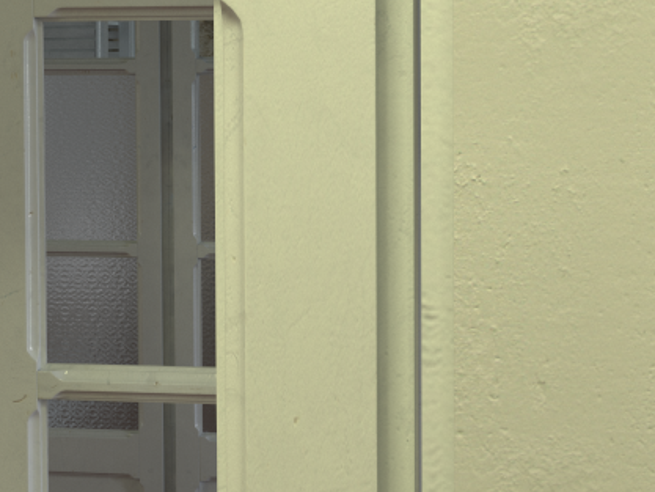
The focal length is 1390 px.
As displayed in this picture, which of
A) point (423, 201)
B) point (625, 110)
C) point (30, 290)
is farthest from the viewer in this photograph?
point (30, 290)

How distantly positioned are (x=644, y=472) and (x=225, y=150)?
247 millimetres

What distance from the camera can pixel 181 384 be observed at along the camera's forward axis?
62.6 inches

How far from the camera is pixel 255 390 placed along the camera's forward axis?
2.29ft

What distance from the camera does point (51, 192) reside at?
123 inches

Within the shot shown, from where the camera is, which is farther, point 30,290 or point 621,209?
point 30,290

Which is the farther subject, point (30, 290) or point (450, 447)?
point (30, 290)

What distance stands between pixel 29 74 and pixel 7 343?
309 millimetres

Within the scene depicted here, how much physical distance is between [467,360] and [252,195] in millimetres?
132

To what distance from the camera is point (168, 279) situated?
3.15 metres

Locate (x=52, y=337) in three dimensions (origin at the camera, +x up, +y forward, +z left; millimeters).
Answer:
(-207, 3180, 627)

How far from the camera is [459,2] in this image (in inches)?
24.6

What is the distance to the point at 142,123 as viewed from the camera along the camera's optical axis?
308cm

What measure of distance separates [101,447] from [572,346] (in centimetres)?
265

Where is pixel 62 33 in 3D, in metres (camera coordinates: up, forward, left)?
(0.48, 3.08, 0.60)

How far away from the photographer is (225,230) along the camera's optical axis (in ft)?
2.29

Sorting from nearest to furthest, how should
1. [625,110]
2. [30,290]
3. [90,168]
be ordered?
[625,110] → [30,290] → [90,168]

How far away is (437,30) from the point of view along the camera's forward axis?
0.67 meters

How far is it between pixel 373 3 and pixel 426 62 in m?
0.04

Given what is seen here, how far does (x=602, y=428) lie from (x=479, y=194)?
0.12 metres

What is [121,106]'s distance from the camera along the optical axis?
10.1 ft

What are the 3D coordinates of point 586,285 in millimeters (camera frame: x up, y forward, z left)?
(-17, 638, -116)

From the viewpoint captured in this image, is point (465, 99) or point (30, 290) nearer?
point (465, 99)
